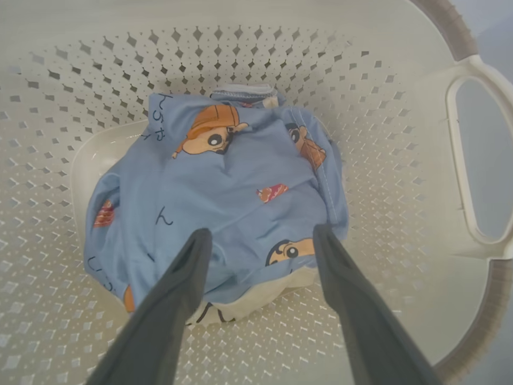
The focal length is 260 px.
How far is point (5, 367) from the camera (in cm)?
11.5
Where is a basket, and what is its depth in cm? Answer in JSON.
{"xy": [36, 161], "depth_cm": 15.8}
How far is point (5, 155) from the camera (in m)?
0.14
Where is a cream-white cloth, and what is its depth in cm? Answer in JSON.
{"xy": [260, 299], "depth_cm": 19.4}
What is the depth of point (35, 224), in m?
0.15
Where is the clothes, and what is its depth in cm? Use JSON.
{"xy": [228, 198], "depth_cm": 14.4}
